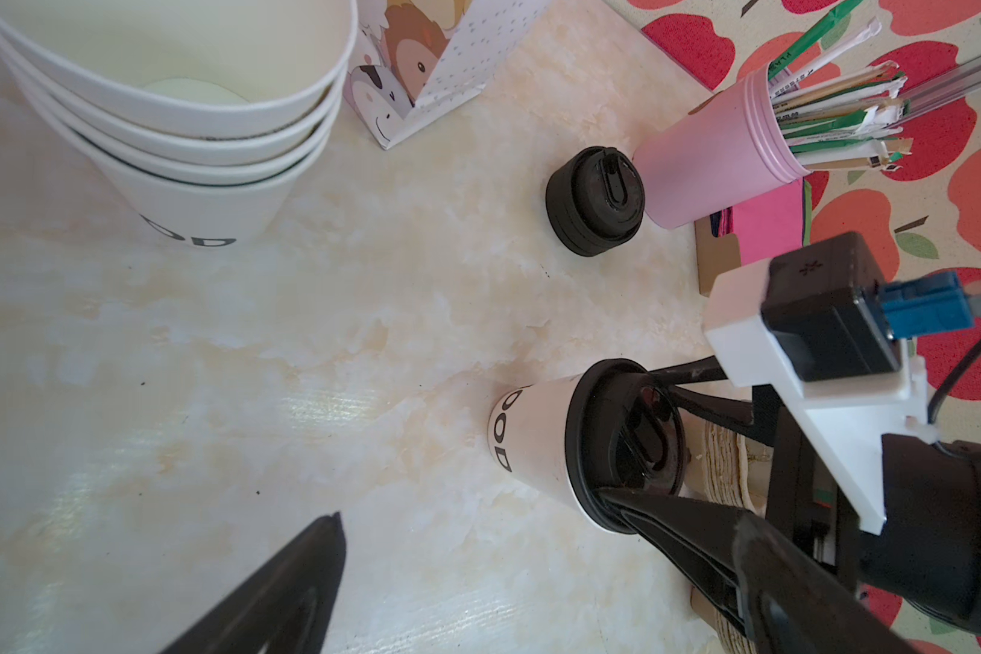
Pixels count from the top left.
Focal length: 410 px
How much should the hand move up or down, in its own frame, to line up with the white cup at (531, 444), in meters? Go 0.095 meters down.
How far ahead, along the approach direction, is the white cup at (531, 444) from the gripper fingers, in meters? 0.121 meters along the approach axis.
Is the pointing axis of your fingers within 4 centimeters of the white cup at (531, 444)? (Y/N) N
